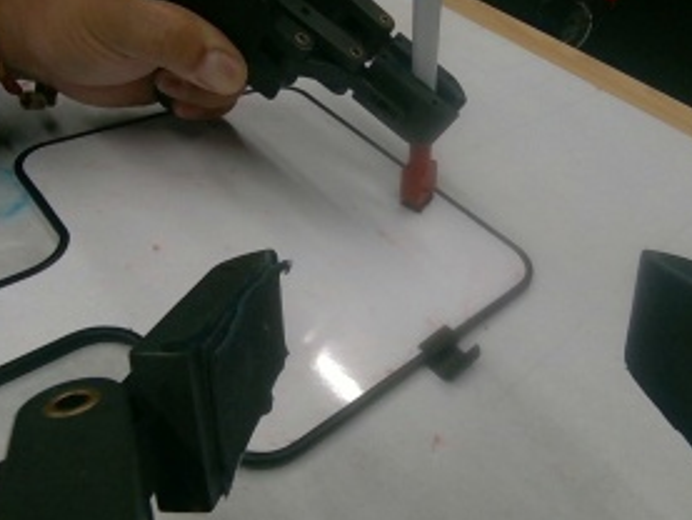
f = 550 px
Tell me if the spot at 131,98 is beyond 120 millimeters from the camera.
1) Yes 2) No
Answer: 1) Yes
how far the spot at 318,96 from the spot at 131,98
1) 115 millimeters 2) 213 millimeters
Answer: 1) 115 millimeters
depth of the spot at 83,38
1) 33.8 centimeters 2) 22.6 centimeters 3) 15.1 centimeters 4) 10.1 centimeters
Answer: 2) 22.6 centimeters
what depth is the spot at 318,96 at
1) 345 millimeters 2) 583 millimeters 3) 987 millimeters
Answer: 1) 345 millimeters
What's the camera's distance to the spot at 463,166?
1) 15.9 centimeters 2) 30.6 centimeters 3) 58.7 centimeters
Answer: 2) 30.6 centimeters
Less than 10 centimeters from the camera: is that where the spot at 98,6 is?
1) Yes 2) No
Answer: 2) No
